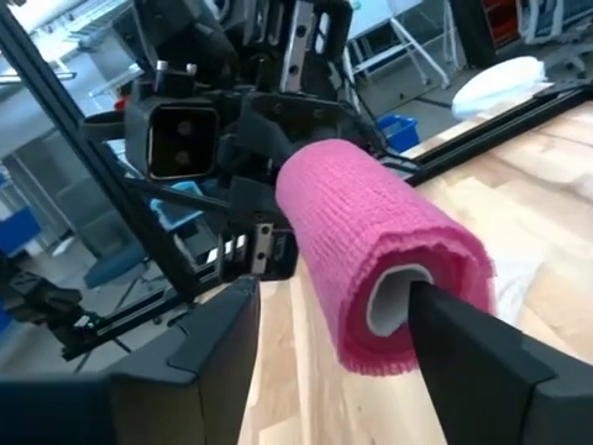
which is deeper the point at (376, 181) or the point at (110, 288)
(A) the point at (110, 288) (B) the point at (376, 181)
(A)
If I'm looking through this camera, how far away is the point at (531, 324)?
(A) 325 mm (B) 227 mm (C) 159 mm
(A)
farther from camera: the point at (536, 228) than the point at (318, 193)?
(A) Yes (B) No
(A)
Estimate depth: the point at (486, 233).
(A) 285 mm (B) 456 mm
(B)
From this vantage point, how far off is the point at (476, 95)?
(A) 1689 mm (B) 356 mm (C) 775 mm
(A)
